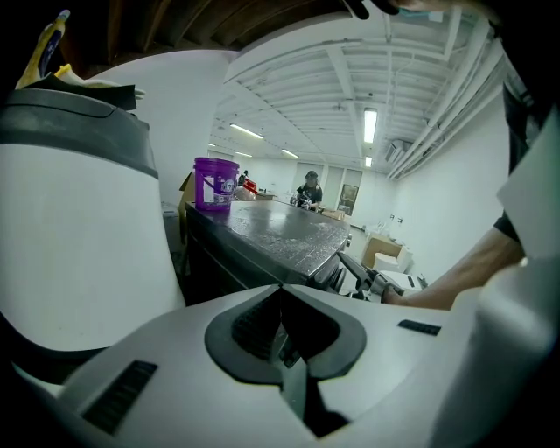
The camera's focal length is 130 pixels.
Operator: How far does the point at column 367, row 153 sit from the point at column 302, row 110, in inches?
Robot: 103.9 in.
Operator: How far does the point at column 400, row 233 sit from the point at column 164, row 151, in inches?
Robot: 182.1 in.
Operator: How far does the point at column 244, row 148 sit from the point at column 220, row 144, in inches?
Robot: 38.2 in.
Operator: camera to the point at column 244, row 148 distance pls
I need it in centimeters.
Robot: 475.2 cm.
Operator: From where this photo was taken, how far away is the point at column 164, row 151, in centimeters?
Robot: 87.0 cm.
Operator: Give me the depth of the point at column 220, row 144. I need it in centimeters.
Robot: 456.5 cm.
